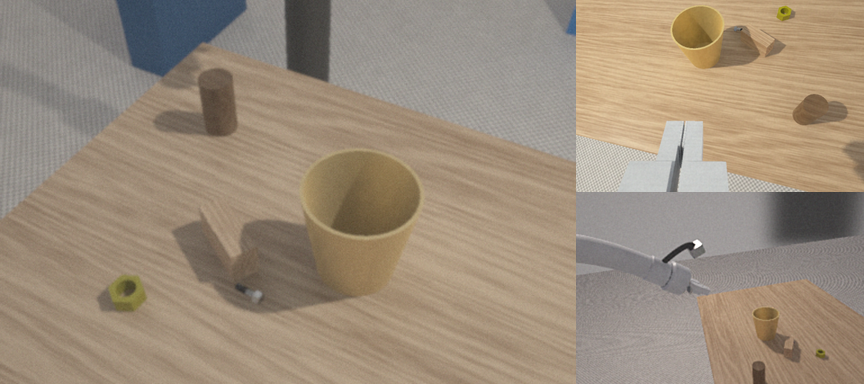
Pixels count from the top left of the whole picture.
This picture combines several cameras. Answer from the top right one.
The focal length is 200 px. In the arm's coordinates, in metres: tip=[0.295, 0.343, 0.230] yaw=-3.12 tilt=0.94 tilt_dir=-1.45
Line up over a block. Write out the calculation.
Block: pixel (757, 39)
Spot straight below the gripper: (718, 155)
Gap right in the picture ≈ 0.079 m
Gap up in the picture ≈ 0.206 m
Picture right, in the arm's axes = (cos(yaw), sin(yaw)) = (cos(-3.12), sin(-3.12)) = (-1.000, -0.022)
Picture up, in the arm's axes = (-sin(yaw), cos(yaw)) = (0.022, -1.000)
Move = gap right × picture right + gap up × picture up = 0.079 × (-1.000, -0.022) + 0.206 × (0.022, -1.000) = (-0.074, -0.208) m
New position = tip + move = (0.295, 0.343) + (-0.074, -0.208) = (0.221, 0.135) m
Length of the move = √((-0.074)² + (-0.208)²) = 0.221 m
Lined up before the move (within 0.02 m)? 0.221 ≥ 0.02, so no
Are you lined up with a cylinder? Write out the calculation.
Cylinder: pixel (810, 109)
Spot straight below the gripper: (718, 155)
Gap right in the picture ≈ 0.139 m
Gap up in the picture ≈ 0.059 m
Picture right, in the arm's axes = (cos(yaw), sin(yaw)) = (cos(-3.12), sin(-3.12)) = (-1.000, -0.022)
Picture up, in the arm's axes = (-sin(yaw), cos(yaw)) = (0.022, -1.000)
Move = gap right × picture right + gap up × picture up = 0.139 × (-1.000, -0.022) + 0.059 × (0.022, -1.000) = (-0.138, -0.062) m
New position = tip + move = (0.295, 0.343) + (-0.138, -0.062) = (0.157, 0.281) m
Length of the move = √((-0.138)² + (-0.062)²) = 0.151 m
Lined up (within 0.02 m)? 0.151 ≥ 0.02, so no
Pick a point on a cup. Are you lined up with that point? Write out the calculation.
Cup: pixel (699, 34)
Spot straight below the gripper: (718, 155)
Gap right in the picture ≈ -0.032 m
Gap up in the picture ≈ 0.234 m
Picture right, in the arm's axes = (cos(yaw), sin(yaw)) = (cos(-3.12), sin(-3.12)) = (-1.000, -0.022)
Picture up, in the arm's axes = (-sin(yaw), cos(yaw)) = (0.022, -1.000)
Move = gap right × picture right + gap up × picture up = -0.032 × (-1.000, -0.022) + 0.234 × (0.022, -1.000) = (0.037, -0.233) m
New position = tip + move = (0.295, 0.343) + (0.037, -0.233) = (0.332, 0.110) m
Length of the move = √(0.037² + (-0.233)²) = 0.236 m
Lined up (within 0.02 m)? 0.236 ≥ 0.02, so no
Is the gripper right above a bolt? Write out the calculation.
Bolt: pixel (737, 29)
Spot straight below the gripper: (718, 155)
Gap right in the picture ≈ 0.046 m
Gap up in the picture ≈ 0.255 m
Picture right, in the arm's axes = (cos(yaw), sin(yaw)) = (cos(-3.12), sin(-3.12)) = (-1.000, -0.022)
Picture up, in the arm's axes = (-sin(yaw), cos(yaw)) = (0.022, -1.000)
Move = gap right × picture right + gap up × picture up = 0.046 × (-1.000, -0.022) + 0.255 × (0.022, -1.000) = (-0.040, -0.256) m
New position = tip + move = (0.295, 0.343) + (-0.040, -0.256) = (0.255, 0.087) m
Length of the move = √((-0.040)² + (-0.256)²) = 0.259 m
Lined up (within 0.02 m)? 0.259 ≥ 0.02, so no
